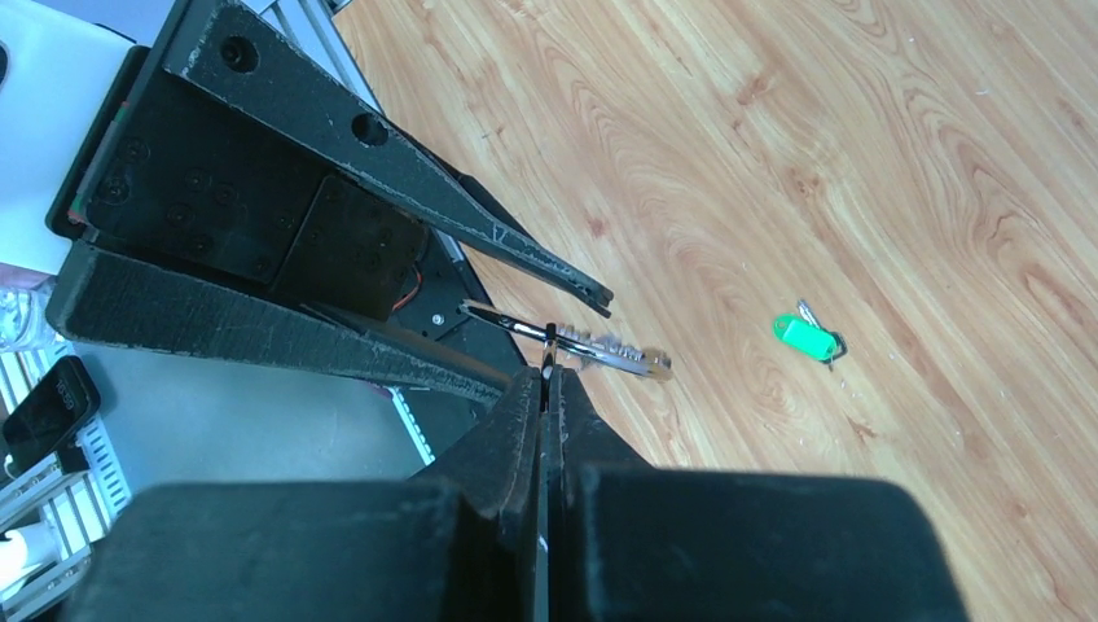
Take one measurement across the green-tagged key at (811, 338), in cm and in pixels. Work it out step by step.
Actual span ≈ 5.1 cm
Opposite edges: (785, 314), (835, 361)
Span in the image = √((835 − 785)² + (361 − 314)²) = 69 px
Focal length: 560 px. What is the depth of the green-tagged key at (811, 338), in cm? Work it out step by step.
Depth = focal length × actual span ÷ span in the image = 560 × 5.1 ÷ 69 = 41.4 cm
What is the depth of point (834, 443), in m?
0.425
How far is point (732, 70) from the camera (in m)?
0.460
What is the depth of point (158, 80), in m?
0.122
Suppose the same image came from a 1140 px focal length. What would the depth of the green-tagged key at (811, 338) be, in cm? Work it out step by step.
Depth = focal length × actual span ÷ span in the image = 1140 × 5.1 ÷ 69 = 84.3 cm
